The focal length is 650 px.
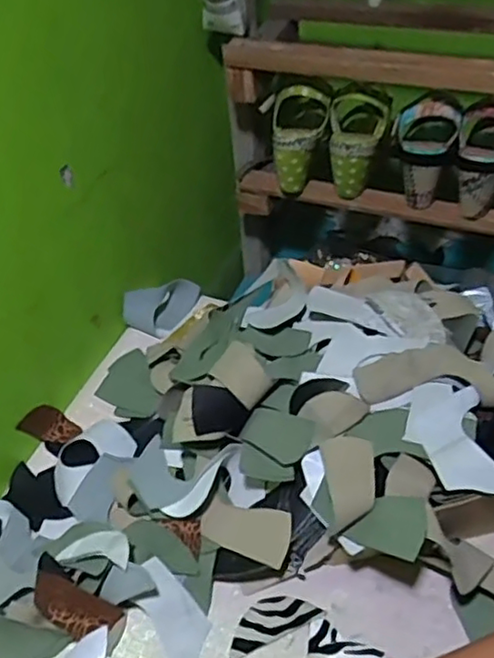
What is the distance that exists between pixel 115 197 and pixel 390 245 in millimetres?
622

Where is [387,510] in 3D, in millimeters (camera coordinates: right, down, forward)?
(130, 169, 601)

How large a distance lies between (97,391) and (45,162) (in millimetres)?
308

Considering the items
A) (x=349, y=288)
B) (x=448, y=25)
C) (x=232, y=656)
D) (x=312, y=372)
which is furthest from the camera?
(x=448, y=25)

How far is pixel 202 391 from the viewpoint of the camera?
0.680 meters

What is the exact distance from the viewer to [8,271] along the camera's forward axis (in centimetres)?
71.0

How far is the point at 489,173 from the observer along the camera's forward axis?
84.6 centimetres

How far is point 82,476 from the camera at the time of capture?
29.14 inches

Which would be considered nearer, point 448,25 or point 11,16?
point 11,16

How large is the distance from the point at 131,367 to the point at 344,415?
1.108 feet

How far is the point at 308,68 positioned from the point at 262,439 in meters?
0.495

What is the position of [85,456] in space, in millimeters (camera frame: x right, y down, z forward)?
(-191, 150, 756)

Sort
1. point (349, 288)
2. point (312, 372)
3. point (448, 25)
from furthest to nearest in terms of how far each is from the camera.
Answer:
point (448, 25) → point (349, 288) → point (312, 372)

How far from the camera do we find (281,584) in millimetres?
666

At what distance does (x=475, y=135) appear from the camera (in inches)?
38.36

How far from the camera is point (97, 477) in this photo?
0.745 meters

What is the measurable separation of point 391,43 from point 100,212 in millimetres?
514

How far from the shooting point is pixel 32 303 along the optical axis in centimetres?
75.5

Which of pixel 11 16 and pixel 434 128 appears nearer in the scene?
pixel 11 16

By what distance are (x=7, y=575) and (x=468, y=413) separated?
49.6cm

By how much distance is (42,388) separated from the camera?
800 mm

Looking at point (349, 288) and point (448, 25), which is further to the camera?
point (448, 25)

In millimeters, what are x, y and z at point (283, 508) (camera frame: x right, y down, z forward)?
(37, 182, 651)
